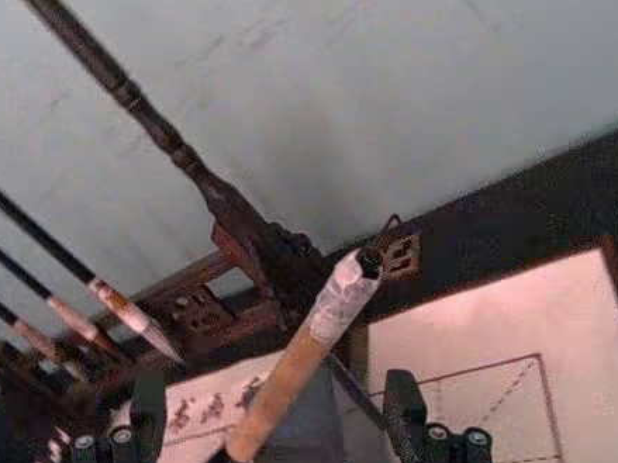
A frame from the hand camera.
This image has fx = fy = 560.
The distance between the lens and the point at column 465, row 128 is 36.6 cm.
Between the point at column 21, row 168 and the tan brush handle seen at column 289, row 369, the more distant from the lens is the point at column 21, row 168.
Between the point at column 466, row 42 and the point at column 580, row 435, the nearer to the camera turns out to be the point at column 580, row 435.
From the lens, the point at column 128, row 249 is about 48.7 cm away.
